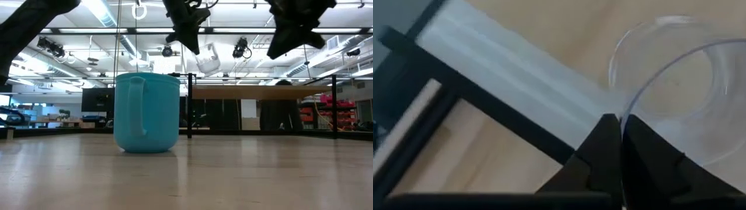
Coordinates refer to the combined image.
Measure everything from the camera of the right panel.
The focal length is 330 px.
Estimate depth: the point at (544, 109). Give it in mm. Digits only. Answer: 221
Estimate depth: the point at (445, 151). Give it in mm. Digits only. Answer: 379
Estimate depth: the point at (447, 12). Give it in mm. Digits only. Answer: 234
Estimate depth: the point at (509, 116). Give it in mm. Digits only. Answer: 188
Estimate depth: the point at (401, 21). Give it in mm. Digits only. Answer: 1336
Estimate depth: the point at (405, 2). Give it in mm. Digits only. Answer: 1347
